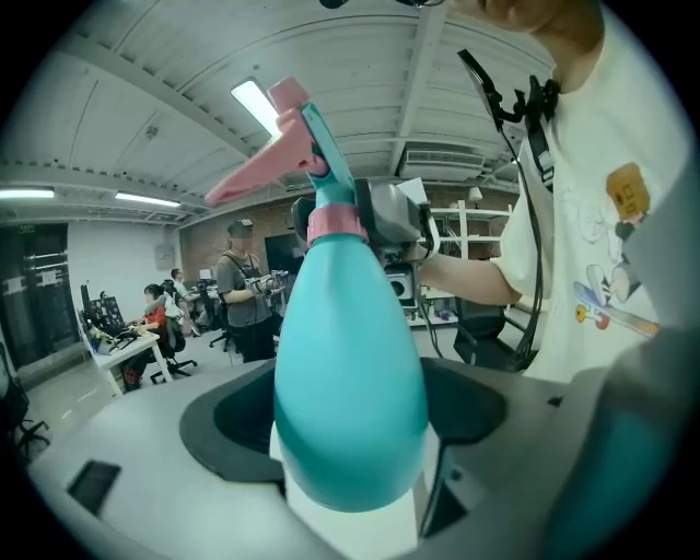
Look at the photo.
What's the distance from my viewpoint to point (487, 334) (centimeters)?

123.4

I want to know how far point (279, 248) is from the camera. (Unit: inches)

110.3

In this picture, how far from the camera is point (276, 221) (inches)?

126.7

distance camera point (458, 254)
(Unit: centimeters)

248.9

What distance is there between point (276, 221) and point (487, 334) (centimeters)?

386.1

